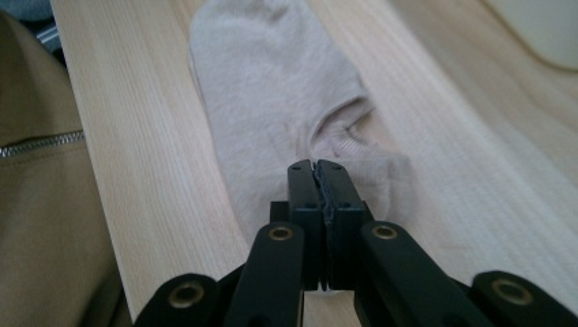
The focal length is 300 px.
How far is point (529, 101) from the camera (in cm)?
14.6
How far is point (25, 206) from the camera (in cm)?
17.1
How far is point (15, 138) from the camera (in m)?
0.176
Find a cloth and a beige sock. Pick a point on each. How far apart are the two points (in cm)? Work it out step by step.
Cloth: pixel (60, 288), depth ≈ 15.8 cm
Beige sock: pixel (284, 93), depth ≈ 16.9 cm
Difference across the image ≈ 16.1 cm
Depth difference = 16.9 − 15.8 = 1.1 cm
Straight-line distance = √(difference across the image² + depth difference²) = √(16.1² + 1.1²) = 16.1 cm
